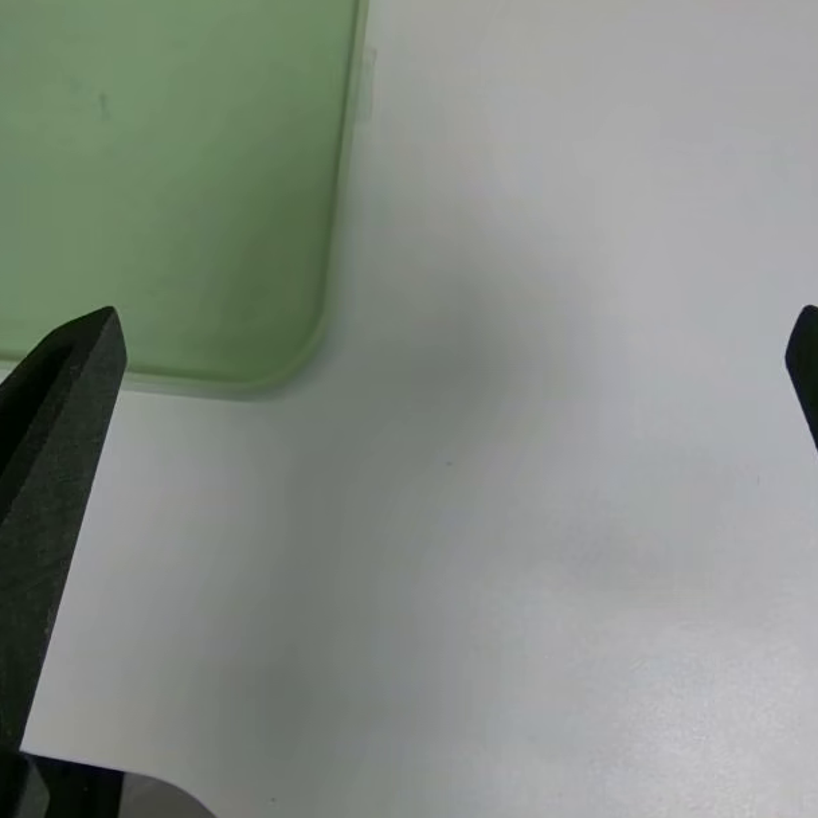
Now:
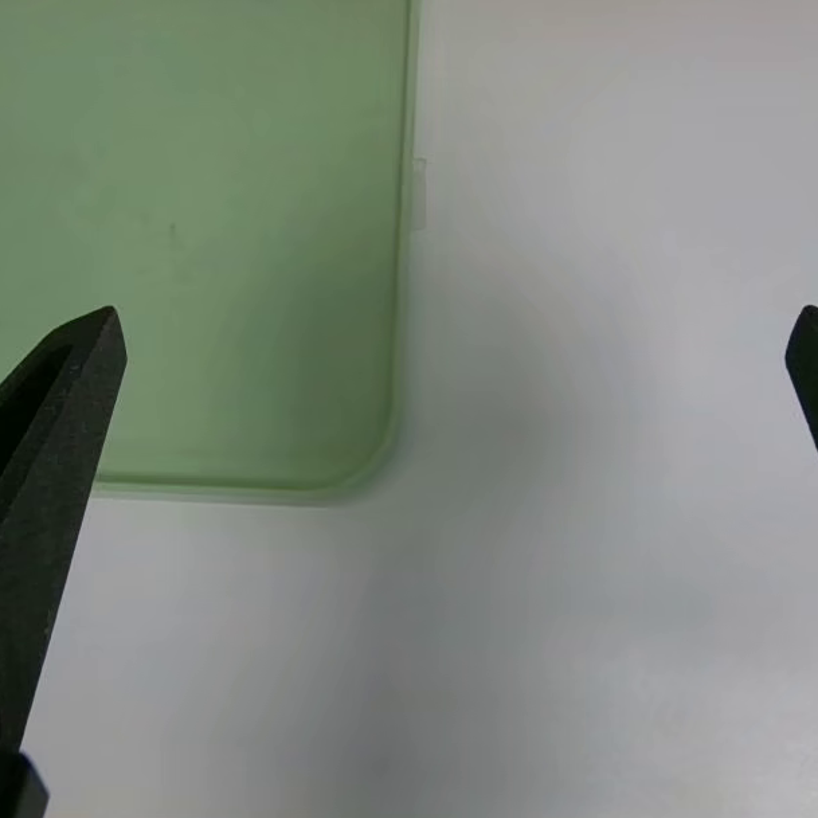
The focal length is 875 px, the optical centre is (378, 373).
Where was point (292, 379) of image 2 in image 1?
[218, 271]
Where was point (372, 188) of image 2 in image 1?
[317, 80]
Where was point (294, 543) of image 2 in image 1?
[210, 438]
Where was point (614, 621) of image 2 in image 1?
[524, 532]
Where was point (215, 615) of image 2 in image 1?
[123, 507]
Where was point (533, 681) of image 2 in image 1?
[441, 587]
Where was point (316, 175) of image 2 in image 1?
[259, 61]
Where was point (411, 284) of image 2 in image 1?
[350, 183]
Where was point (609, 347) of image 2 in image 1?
[543, 263]
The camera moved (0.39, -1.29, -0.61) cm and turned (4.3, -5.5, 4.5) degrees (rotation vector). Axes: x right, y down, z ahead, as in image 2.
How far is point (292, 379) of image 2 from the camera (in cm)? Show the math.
Match in image 1: (218, 271)
Lens distortion: small
Without the rotation = (218, 271) rotated by (-4.3, 5.5, -4.5) degrees = (299, 347)
Disparity in y = 347 − 379 = -32 px
Pixels from centre = 347 − 373 = -26 px
Depth = (focal length × move down − pixels from centre × move ahead) / disparity = (875 × (-1.29) − (-26) × (-0.61)) / (-32) = (-1128.75 − 15.86) / (-32) = -1144.61 / (-32) = 35.8 cm
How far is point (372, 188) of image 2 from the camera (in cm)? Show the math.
Match in image 1: (317, 80)
Lens distortion: small
Without the rotation = (317, 80) rotated by (-4.3, 5.5, -4.5) degrees = (382, 154)
Disparity in y = 154 − 188 = -34 px
Pixels from centre = 154 − 373 = -219 px
Depth = (focal length × move down − pixels from centre × move ahead) / disparity = (875 × (-1.29) − (-219) × (-0.61)) / (-34) = (-1128.75 − 133.59) / (-34) = -1262.34 / (-34) = 37.1 cm
